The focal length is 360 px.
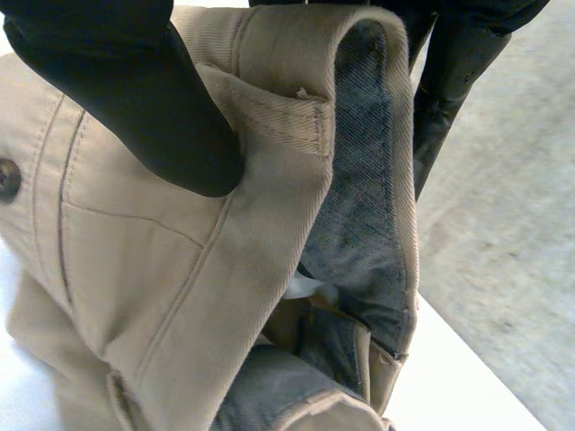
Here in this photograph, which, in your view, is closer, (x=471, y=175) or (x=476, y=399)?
(x=476, y=399)

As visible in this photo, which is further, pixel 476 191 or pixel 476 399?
pixel 476 191

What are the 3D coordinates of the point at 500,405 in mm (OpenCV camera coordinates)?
(326, 291, 528)

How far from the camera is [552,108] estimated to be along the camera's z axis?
555 millimetres

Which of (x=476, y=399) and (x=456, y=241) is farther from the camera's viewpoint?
(x=456, y=241)

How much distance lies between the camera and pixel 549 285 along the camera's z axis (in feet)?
1.839

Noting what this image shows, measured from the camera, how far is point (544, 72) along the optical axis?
0.561 m

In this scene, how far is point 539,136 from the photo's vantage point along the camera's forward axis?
565 millimetres

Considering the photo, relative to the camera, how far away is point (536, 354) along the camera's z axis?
1.873 feet

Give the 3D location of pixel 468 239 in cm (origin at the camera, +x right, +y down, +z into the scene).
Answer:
(32.8, 4.8, 62.8)

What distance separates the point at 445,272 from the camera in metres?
0.650

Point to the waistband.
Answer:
(278,54)

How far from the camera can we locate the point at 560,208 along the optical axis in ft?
1.807

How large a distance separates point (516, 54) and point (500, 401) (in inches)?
22.00

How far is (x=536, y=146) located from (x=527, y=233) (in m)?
0.141

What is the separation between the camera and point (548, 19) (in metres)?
0.557

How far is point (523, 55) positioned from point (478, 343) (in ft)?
1.625

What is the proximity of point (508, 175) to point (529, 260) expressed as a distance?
0.145m
